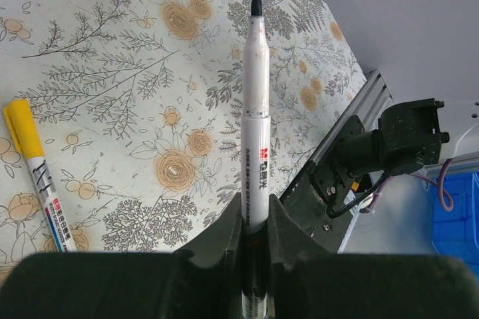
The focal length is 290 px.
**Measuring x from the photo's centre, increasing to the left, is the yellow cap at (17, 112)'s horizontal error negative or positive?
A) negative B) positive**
B) positive

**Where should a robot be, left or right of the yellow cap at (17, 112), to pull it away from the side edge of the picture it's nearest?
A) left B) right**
B) right

